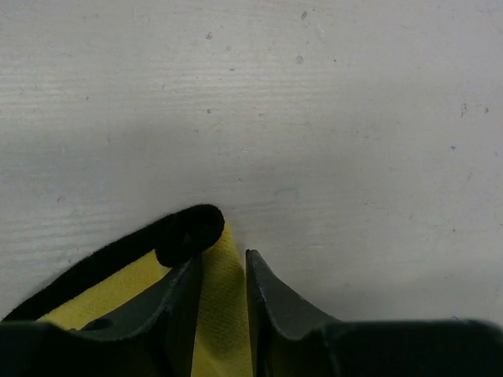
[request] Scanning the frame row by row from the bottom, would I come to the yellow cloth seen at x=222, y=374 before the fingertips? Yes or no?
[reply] Yes.
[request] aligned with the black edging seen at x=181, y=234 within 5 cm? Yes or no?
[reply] Yes.
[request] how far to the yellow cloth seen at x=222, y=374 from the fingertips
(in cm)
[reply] 6 cm.
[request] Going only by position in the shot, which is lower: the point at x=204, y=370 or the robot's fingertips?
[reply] The point at x=204, y=370.
